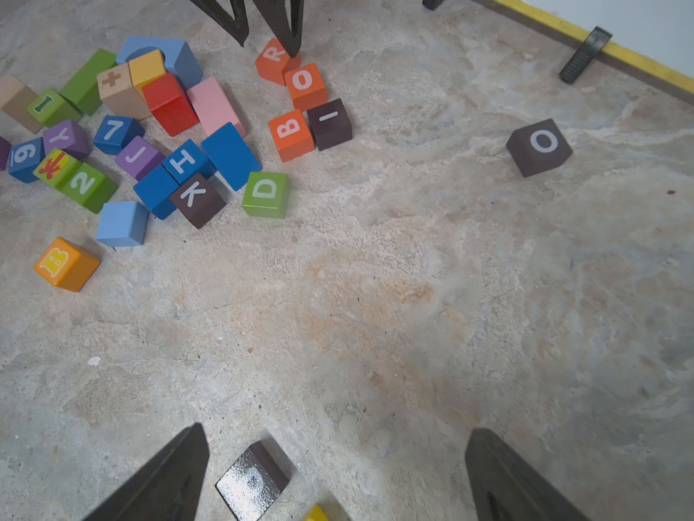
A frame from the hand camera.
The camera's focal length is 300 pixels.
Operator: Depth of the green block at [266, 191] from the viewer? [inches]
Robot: 9.1 inches
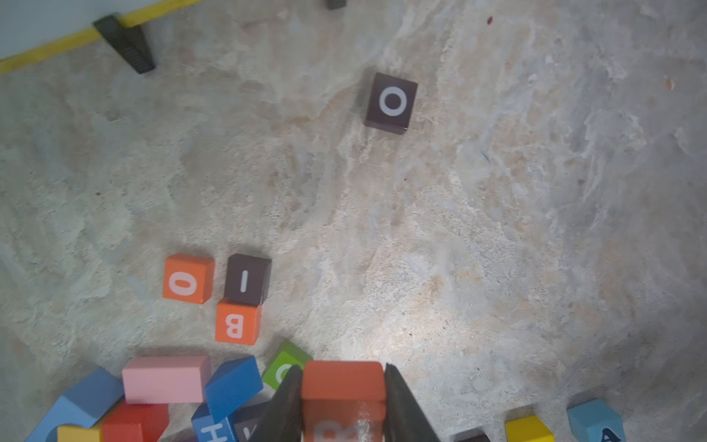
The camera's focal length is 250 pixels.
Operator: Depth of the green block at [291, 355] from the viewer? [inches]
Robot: 7.4 inches
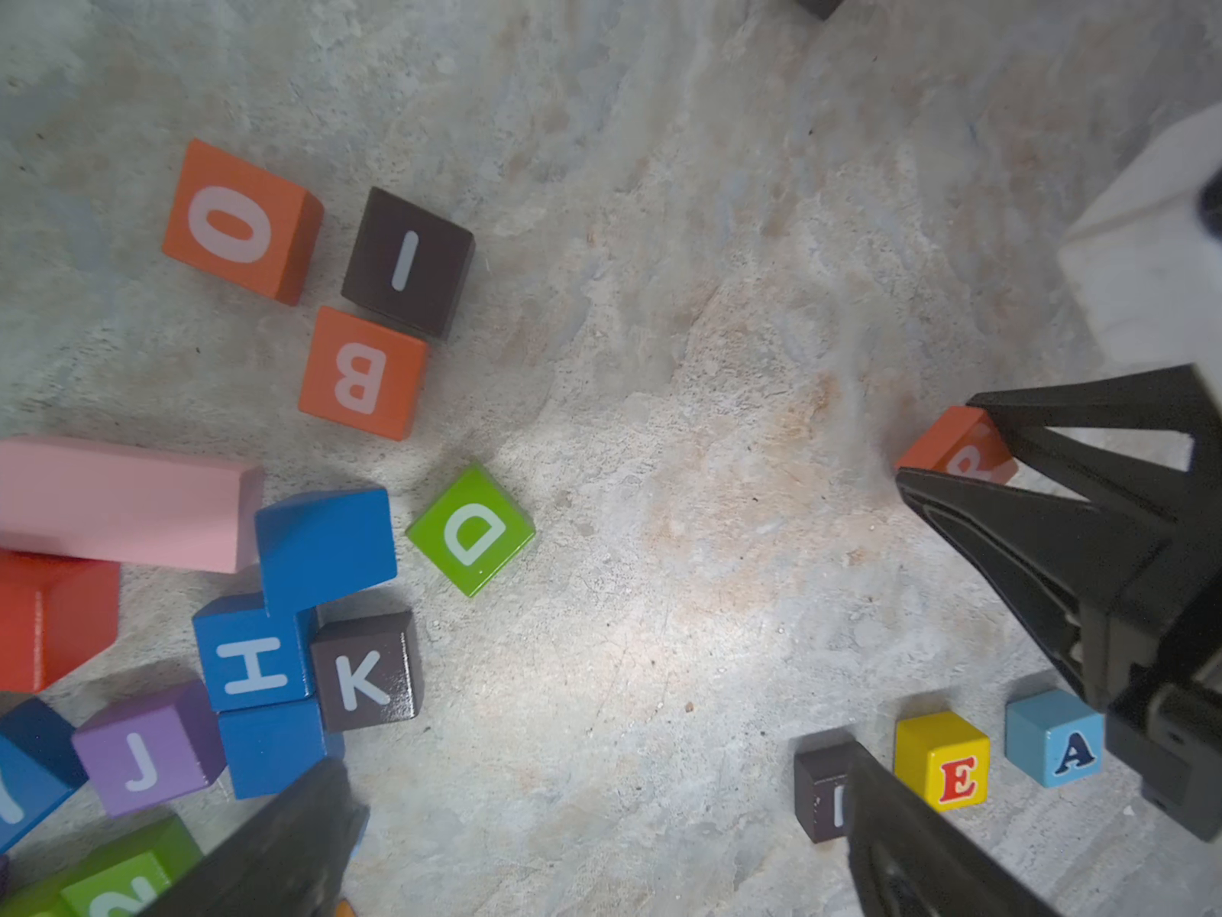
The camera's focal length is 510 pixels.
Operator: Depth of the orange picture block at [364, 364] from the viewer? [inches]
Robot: 5.7 inches
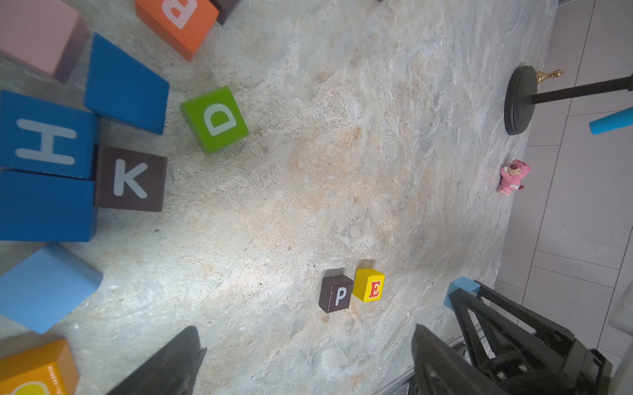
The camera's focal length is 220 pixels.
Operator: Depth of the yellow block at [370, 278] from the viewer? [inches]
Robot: 9.4 inches
